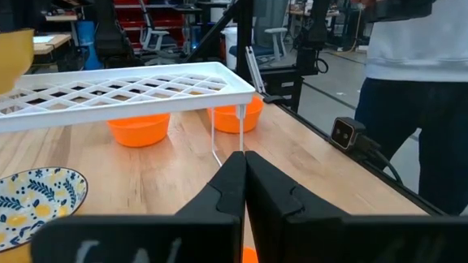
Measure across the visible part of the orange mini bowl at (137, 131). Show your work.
True size ≈ 9.4 cm
Opposite edges: (113, 135), (168, 128)
Size in the image = √((168 − 113)² + (135 − 128)²) = 55 px
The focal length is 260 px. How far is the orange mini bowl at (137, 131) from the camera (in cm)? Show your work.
Depth = focal length × true size ÷ size in the image = 260 × 9.4 ÷ 55 = 44.4 cm
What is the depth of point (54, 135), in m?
0.493
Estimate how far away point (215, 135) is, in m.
0.501
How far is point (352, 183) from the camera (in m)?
0.376
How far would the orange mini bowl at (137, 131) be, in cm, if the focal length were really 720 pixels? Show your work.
Depth = focal length × true size ÷ size in the image = 720 × 9.4 ÷ 55 = 123.1 cm
